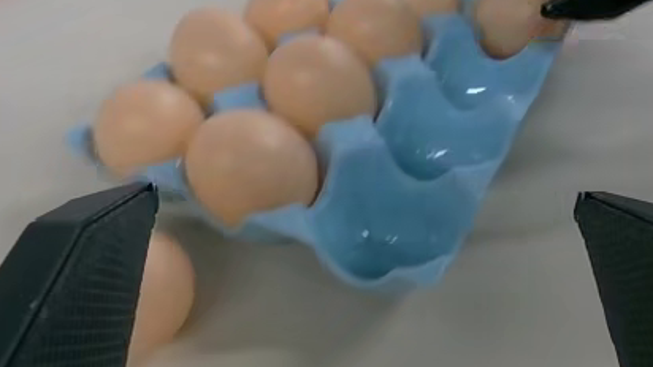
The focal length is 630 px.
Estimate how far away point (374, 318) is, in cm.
19.8
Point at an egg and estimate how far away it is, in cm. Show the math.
Location: (249, 165)
Edges: (189, 181), (311, 145)
Apparent size = sqrt((311 - 189)^2 + (181 - 145)^2) = 127 px
Physical size ≈ 4.1 cm
Distance = focal length * physical size / apparent size = 630 * 4.1 / 127 = 20.3 cm
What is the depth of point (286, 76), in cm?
22.9
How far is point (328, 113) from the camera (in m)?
0.225
